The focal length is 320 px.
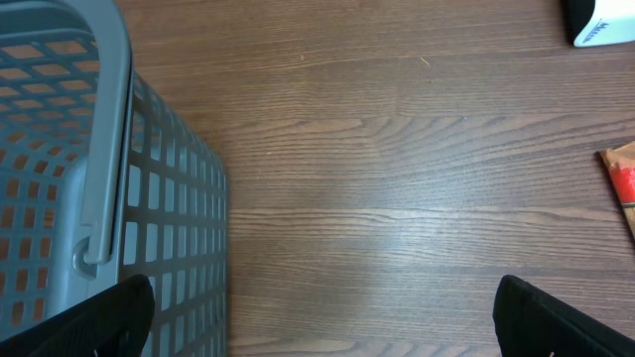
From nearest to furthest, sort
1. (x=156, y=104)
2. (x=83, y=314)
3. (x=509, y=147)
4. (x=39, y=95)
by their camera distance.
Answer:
(x=83, y=314) → (x=156, y=104) → (x=39, y=95) → (x=509, y=147)

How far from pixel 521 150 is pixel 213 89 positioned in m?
0.43

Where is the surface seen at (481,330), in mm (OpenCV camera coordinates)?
(193, 180, 380)

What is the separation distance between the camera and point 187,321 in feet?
0.89

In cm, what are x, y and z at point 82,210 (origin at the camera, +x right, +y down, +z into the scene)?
(-11.4, 1.5, 15.4)

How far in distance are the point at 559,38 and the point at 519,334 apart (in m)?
0.50

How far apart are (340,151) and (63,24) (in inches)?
12.22

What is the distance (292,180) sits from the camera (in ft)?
1.45

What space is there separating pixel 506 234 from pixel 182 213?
371mm

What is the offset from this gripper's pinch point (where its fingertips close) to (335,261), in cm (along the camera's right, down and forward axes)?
(2.2, 7.1, 32.0)

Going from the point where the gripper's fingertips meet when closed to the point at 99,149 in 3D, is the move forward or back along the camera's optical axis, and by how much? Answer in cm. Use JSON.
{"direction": "forward", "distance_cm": 6.3}

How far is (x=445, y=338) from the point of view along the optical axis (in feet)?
1.26

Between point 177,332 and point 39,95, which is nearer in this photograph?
point 177,332

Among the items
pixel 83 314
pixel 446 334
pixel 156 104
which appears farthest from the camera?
pixel 446 334

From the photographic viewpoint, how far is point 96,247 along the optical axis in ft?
0.50

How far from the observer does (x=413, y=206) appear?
415 mm

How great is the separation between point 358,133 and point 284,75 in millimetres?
140

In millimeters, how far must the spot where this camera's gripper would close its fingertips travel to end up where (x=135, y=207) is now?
160

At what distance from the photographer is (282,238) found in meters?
0.43

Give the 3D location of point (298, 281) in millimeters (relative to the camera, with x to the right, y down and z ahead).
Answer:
(-28, 131, 417)

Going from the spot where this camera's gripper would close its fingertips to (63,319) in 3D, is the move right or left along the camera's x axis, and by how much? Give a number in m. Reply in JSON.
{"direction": "left", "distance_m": 0.052}

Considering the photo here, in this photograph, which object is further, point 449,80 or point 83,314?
point 449,80

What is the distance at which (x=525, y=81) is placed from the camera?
0.43 m

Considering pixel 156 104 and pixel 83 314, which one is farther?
pixel 156 104

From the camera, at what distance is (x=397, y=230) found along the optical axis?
41.2cm

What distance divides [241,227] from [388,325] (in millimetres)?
226

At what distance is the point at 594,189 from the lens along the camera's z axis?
1.286 ft
